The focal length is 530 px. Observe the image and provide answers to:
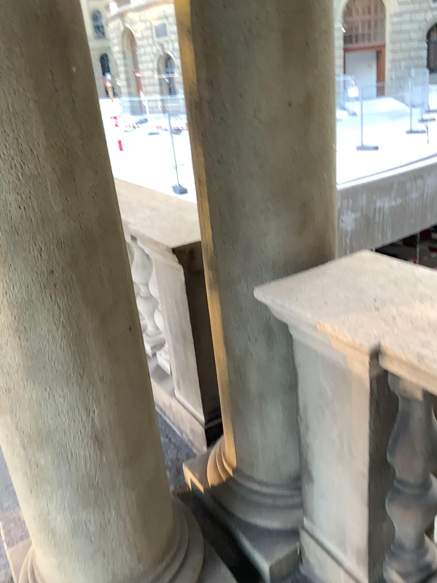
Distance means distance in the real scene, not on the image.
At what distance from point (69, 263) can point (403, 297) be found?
73cm

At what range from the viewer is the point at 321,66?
1.31 meters

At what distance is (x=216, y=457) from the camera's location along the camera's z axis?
192 cm

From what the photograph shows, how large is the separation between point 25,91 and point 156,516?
115 cm

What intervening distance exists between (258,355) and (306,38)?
0.86m

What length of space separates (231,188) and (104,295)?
45cm

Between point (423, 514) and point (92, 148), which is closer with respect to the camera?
point (92, 148)

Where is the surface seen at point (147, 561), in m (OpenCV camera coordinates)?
(-0.20, 0.76, 1.49)

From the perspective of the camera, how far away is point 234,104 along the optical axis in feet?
4.27

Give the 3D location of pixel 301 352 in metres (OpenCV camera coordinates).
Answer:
(0.22, 0.16, 1.39)

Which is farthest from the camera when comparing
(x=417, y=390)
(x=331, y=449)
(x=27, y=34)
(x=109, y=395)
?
(x=331, y=449)

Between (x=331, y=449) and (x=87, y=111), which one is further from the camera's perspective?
(x=331, y=449)

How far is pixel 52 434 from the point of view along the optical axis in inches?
49.3

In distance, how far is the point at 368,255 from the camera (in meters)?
1.42

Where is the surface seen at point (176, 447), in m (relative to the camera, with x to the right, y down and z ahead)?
(-0.18, 0.67, 2.29)

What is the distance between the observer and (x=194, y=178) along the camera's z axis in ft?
4.88

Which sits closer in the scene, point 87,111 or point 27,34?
point 27,34

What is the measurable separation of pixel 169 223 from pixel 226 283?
556 millimetres

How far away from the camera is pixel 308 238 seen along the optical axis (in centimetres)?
146

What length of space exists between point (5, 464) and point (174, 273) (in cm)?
91

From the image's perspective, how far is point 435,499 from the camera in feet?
4.29

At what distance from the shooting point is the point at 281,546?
1.68 metres

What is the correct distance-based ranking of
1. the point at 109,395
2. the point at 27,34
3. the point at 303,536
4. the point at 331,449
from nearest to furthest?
the point at 27,34, the point at 109,395, the point at 331,449, the point at 303,536
